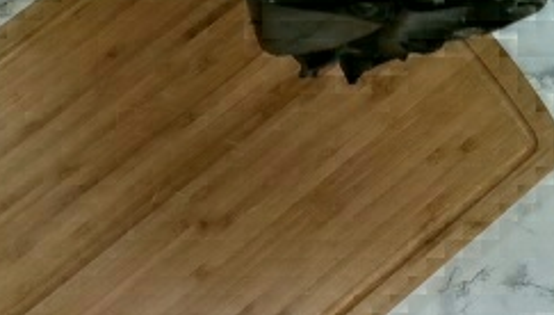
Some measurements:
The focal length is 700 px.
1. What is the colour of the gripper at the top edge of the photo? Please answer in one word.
Black
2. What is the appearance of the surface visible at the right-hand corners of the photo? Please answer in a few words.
A white, grey-veined marble-like surface
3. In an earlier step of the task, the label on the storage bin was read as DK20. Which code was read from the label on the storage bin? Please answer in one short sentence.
The code read from the storage bin's label was DK20.
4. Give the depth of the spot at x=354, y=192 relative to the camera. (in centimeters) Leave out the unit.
43.7
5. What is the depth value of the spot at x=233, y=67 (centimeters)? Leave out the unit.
45.4
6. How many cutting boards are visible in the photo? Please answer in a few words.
One cutting board
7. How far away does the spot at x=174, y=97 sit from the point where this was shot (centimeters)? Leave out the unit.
44.6
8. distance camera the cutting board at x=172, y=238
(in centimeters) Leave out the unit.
42.3
